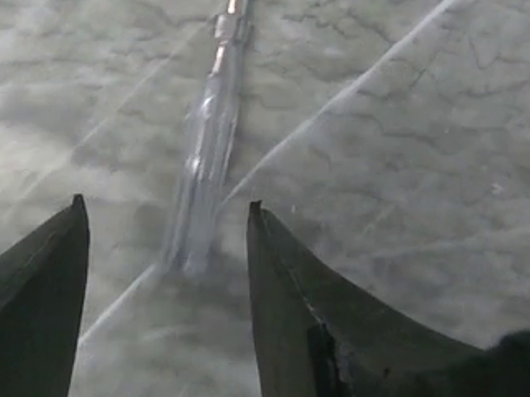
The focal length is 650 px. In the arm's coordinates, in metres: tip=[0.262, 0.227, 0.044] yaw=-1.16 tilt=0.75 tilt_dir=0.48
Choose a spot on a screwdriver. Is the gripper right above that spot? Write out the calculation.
Screwdriver: at (214, 114)
Going straight down, the gripper lands at: (178, 192)
Error right in the picture ≈ 0.010 m
Error up in the picture ≈ 0.023 m
Picture right, in the arm's axes = (cos(yaw), sin(yaw)) = (cos(-1.16), sin(-1.16)) = (0.399, -0.917)
Picture up, in the arm's axes = (-sin(yaw), cos(yaw)) = (0.917, 0.399)
Move = error right · picture right + error up · picture up = 0.010 · (0.399, -0.917) + 0.023 · (0.917, 0.399) = (0.025, 0.000) m
Goal = tip + move = (0.262, 0.227) + (0.025, 0.000) = (0.287, 0.227) m
Length of the move = √(0.025² + 0.000²) = 0.025 m
Lined up (within 0.02 m)? 0.025 ≥ 0.02, so no
